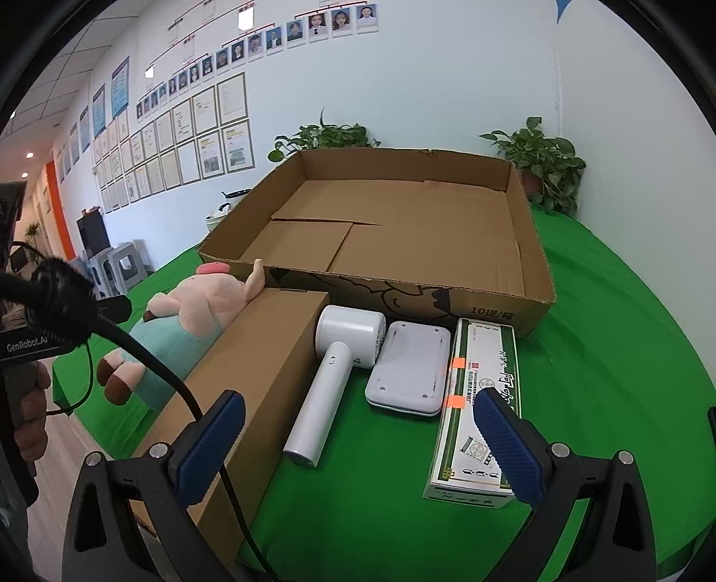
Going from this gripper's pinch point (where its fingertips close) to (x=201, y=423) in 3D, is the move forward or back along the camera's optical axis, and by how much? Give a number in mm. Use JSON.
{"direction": "back", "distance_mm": 54}

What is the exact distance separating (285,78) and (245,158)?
21.54 inches

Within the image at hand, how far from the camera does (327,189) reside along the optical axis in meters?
0.52

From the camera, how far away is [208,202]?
163.6 centimetres

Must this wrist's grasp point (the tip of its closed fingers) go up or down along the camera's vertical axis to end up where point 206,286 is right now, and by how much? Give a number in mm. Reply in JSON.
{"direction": "up", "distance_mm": 55}

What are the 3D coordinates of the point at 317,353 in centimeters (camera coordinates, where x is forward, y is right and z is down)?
(27.4, -4.1, 4.9)

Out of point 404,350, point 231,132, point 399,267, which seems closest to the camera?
point 404,350

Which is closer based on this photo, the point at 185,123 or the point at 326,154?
the point at 326,154

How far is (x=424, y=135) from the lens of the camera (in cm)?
101.8

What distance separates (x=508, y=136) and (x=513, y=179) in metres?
0.71

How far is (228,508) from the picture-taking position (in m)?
0.14

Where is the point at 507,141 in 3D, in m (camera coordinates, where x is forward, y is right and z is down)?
(0.879, 0.642, -0.696)

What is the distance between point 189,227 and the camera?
6.016 ft

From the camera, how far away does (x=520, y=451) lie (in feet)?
0.21

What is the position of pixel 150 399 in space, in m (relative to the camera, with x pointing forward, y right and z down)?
(0.190, -0.192, 0.088)

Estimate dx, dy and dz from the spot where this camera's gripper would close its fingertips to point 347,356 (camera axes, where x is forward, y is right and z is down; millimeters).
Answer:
(127, -10, 12)

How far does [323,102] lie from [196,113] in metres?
1.00

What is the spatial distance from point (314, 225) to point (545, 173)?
866 millimetres

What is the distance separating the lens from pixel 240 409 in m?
0.10

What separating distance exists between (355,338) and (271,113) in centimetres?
147.3

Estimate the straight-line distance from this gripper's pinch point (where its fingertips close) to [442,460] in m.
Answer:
0.10

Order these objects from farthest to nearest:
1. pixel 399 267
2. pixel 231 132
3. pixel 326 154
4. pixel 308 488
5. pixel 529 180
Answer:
pixel 231 132 > pixel 529 180 > pixel 326 154 > pixel 399 267 > pixel 308 488

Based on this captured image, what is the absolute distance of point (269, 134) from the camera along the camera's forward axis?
1238 mm

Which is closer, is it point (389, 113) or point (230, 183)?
point (389, 113)

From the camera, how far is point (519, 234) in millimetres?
353

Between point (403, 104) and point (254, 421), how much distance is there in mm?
1283
